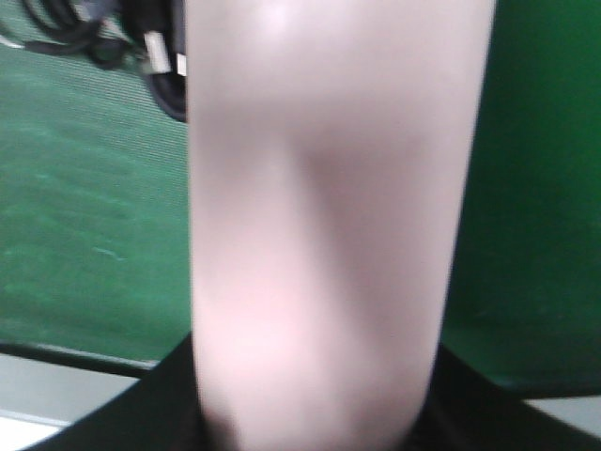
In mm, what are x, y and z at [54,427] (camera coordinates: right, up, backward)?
(-94, -84, -179)

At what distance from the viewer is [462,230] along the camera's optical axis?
19.7 centimetres

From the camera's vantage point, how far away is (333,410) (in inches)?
3.03

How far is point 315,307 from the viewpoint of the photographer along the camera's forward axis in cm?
7.4

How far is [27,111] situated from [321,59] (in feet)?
0.54

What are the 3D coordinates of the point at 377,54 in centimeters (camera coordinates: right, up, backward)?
(1.1, 2.2, -6.5)

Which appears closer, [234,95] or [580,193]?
[234,95]

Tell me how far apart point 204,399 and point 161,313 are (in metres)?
0.14

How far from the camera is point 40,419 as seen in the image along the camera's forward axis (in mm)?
180

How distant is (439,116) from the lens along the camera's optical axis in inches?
2.78

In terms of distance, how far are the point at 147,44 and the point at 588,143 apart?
0.17 meters

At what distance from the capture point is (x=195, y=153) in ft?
0.25

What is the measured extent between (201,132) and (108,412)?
0.04m

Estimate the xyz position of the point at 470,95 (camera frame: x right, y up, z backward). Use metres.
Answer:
(0.027, 0.018, -0.073)

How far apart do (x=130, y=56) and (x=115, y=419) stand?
14.3cm

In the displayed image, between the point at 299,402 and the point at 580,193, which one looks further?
the point at 580,193

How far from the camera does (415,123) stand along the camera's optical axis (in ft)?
0.23

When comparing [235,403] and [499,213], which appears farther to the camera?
[499,213]

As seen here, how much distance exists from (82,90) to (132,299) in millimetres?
93

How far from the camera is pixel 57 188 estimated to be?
19.8cm

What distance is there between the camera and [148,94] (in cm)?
18.0
